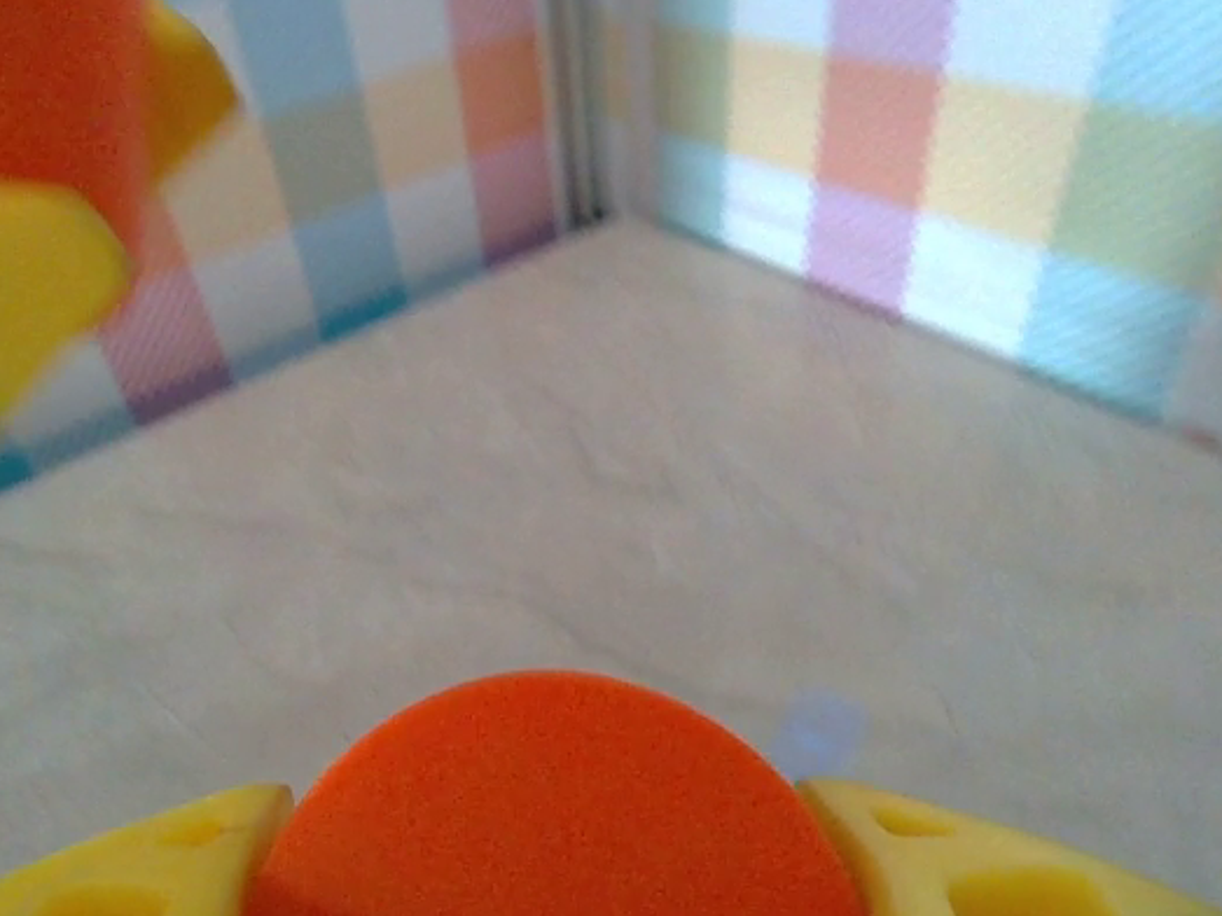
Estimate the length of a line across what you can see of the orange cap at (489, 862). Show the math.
Physical size ≈ 4.6 cm
Edges: (269, 862), (837, 862)
Apparent size = 837 - 269 = 568 px
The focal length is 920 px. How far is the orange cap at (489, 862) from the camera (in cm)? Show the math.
Depth = focal length · physical size / apparent size = 920 · 4.6 / 568 = 7.5 cm
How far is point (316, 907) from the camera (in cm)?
7.3
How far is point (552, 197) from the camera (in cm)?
88.1
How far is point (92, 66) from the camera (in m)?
0.136
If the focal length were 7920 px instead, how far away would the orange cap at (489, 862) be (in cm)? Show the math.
Depth = focal length · physical size / apparent size = 7920 · 4.6 / 568 = 64.1 cm
